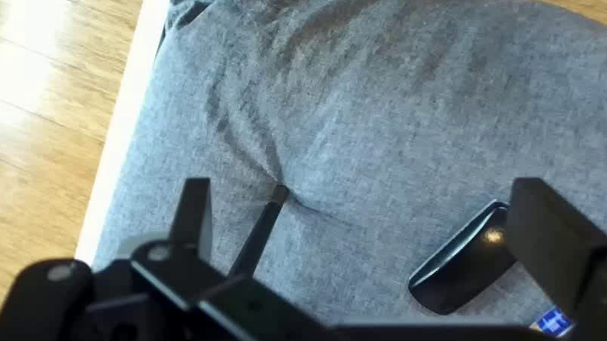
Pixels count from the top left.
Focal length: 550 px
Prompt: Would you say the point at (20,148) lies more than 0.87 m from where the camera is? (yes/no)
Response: Yes.

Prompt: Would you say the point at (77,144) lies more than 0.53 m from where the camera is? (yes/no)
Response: Yes.

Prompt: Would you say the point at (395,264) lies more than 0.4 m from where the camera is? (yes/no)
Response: Yes.

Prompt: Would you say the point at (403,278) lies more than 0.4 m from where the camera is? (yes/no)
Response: Yes.

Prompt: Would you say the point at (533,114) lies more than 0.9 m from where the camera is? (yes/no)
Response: No.

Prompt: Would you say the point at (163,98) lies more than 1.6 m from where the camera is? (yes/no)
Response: No.

